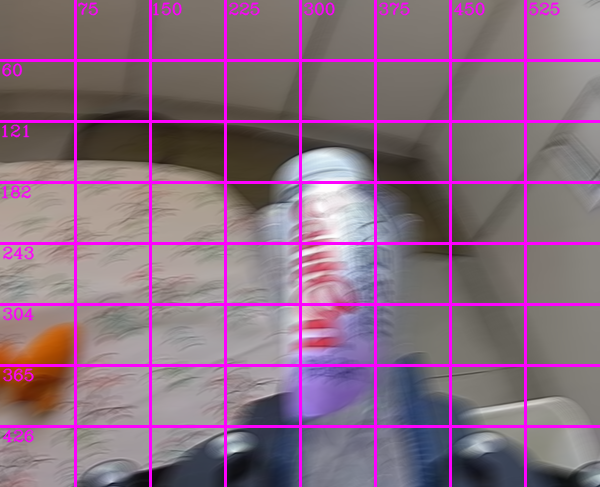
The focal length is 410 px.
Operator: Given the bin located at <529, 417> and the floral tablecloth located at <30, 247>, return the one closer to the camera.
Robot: The floral tablecloth.
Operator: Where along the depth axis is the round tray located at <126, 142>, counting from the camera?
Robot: 89.6 centimetres.
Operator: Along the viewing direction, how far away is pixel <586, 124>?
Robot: 59.9 centimetres.
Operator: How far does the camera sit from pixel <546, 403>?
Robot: 37.8 centimetres.
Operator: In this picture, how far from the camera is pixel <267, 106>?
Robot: 98.1 centimetres.
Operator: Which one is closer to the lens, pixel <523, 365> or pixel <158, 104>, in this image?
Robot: Pixel <523, 365>.
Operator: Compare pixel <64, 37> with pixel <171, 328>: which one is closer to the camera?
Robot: Pixel <171, 328>.
